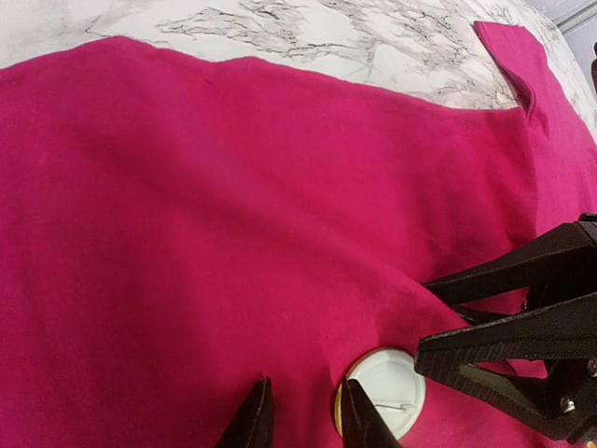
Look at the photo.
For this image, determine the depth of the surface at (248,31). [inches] 4.7
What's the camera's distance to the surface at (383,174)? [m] 0.127
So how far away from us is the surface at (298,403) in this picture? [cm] 9.7
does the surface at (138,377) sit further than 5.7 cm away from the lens yes
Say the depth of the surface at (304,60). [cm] 12.7
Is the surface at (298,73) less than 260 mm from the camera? yes
